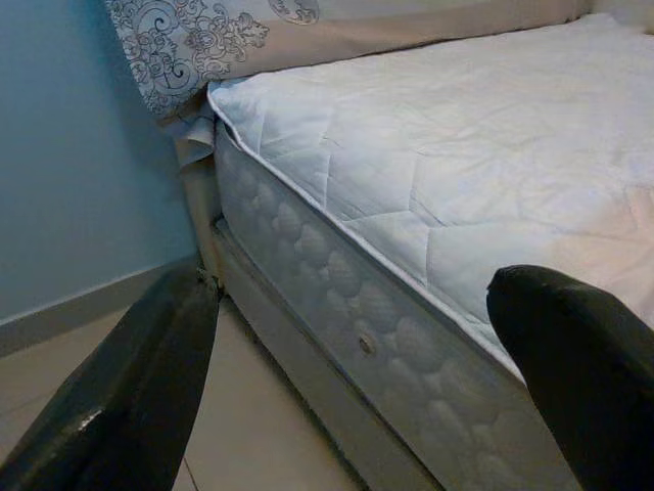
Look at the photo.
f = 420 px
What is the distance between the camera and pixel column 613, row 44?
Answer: 90.7cm.
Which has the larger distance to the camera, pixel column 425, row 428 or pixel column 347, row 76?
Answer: Pixel column 347, row 76.
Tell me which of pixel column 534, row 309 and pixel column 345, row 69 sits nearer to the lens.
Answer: Pixel column 534, row 309.
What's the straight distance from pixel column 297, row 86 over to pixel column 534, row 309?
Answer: 67.9cm.
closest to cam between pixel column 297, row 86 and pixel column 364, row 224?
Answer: Pixel column 364, row 224.
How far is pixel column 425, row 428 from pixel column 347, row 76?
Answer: 57.4cm.
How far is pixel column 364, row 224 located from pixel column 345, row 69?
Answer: 43.1cm.
